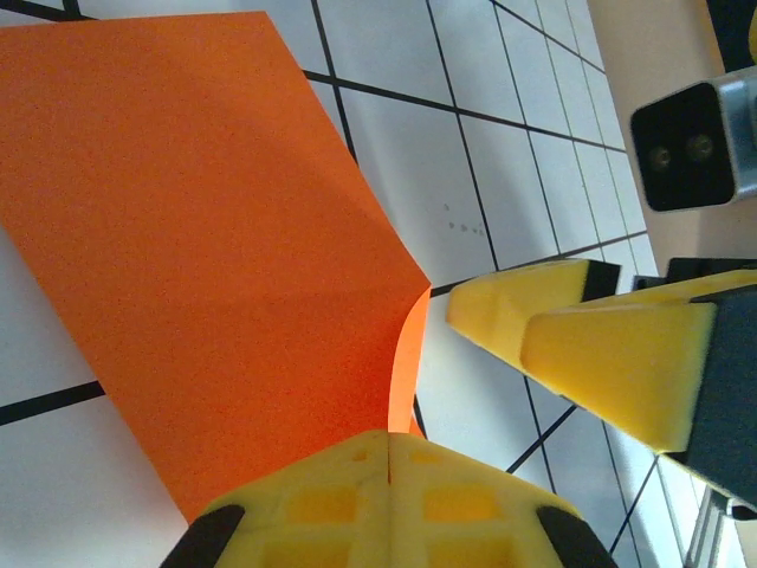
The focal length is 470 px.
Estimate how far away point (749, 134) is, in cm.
14.6
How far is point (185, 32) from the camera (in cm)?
14.2
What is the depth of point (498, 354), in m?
0.19
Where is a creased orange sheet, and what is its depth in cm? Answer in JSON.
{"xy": [214, 251], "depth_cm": 13.3}
